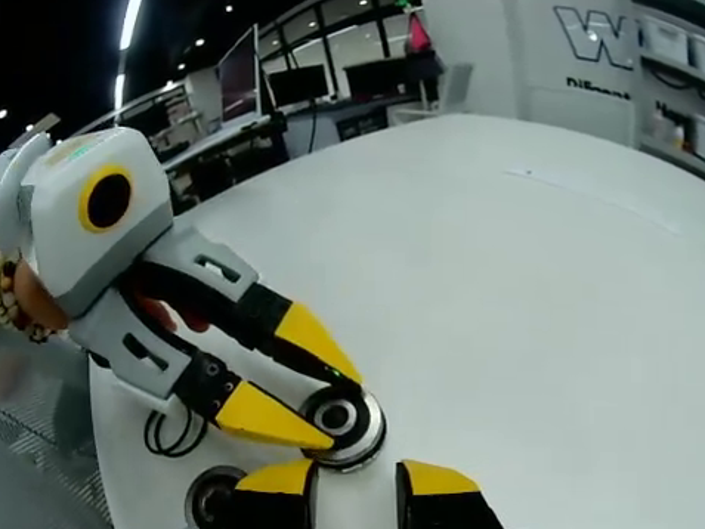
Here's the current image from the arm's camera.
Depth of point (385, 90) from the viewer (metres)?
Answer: The camera is 2.605 m from point (385, 90).
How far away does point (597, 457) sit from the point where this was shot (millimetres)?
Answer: It's roughly 94 mm from the lens.
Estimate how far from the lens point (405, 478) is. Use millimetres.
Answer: It's about 81 mm away.
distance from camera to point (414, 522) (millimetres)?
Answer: Estimated at 58 mm.
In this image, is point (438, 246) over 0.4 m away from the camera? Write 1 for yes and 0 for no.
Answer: 0
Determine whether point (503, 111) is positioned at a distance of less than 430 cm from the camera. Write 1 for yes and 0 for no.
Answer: 1
